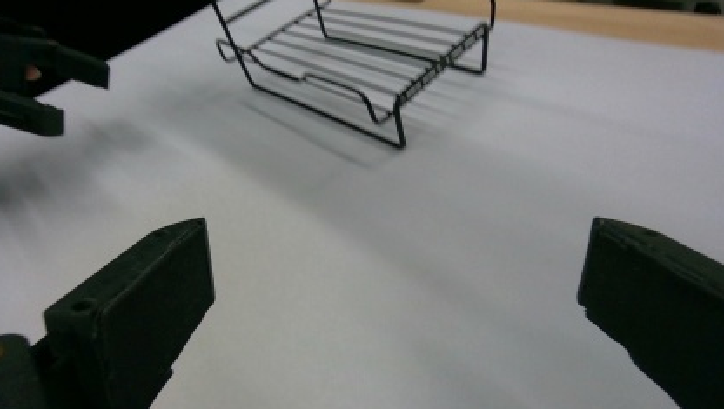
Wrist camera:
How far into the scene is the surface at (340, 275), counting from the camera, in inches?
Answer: 8.3
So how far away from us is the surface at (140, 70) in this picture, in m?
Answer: 0.474
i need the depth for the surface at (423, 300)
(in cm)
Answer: 19.2
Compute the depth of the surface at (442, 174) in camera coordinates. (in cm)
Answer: 24.7
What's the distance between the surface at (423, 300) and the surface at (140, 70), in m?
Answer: 0.474
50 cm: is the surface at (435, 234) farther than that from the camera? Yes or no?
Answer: no
